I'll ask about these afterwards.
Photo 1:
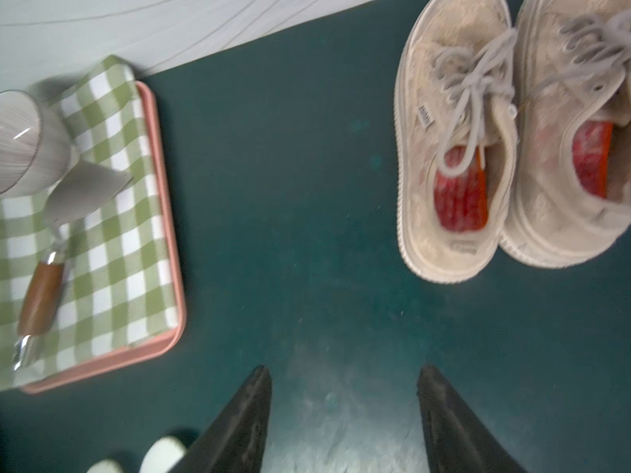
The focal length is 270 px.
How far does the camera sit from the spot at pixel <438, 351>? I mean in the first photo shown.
Somewhere near 231mm.

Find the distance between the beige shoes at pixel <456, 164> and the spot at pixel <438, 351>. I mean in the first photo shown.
Best guess: 153mm.

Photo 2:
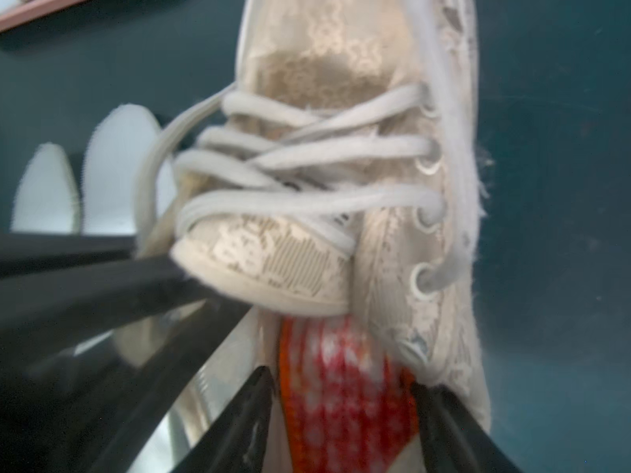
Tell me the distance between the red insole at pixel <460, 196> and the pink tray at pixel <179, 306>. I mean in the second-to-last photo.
roughly 282mm

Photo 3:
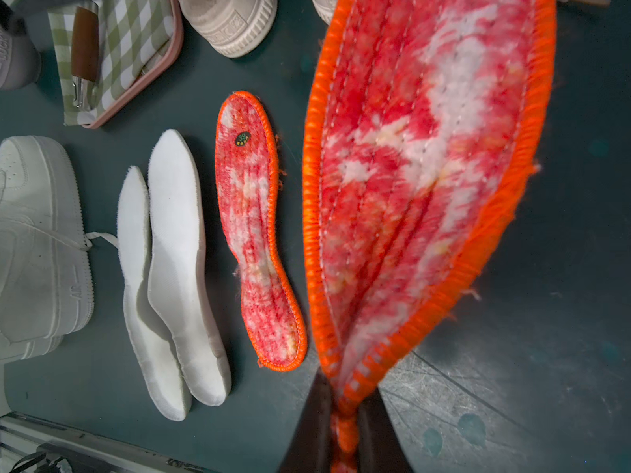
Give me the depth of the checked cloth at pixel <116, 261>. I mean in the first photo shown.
Roughly 322mm.

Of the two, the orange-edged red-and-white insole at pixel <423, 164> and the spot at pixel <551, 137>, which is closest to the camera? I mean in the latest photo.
the orange-edged red-and-white insole at pixel <423, 164>

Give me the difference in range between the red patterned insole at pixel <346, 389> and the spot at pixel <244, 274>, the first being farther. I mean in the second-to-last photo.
22mm farther.

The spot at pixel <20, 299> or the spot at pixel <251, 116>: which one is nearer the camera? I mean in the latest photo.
The spot at pixel <251, 116> is the nearer one.

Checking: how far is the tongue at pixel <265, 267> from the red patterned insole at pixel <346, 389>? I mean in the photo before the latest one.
My estimate is 50mm.

